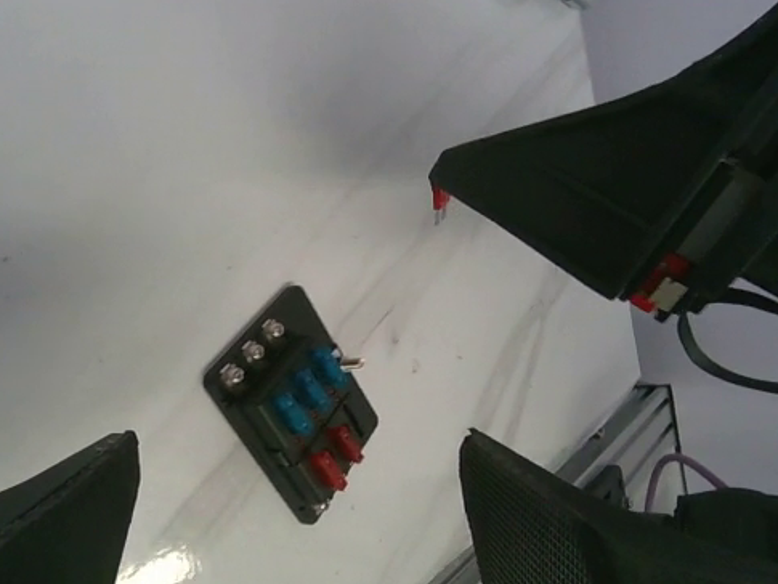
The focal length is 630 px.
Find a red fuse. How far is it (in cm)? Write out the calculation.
Position in the image: (328, 474)
Endpoints: (316, 452), (339, 490)
Size in pixels = √((339 - 316)² + (490 - 452)²) = 44 px
True size ≈ 1.9 cm
Distance from the camera = focal length × true size / size in pixels = 630 × 1.9 / 44 = 27.2 cm
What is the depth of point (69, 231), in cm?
21.1
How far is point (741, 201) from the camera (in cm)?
18.1
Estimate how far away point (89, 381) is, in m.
0.212
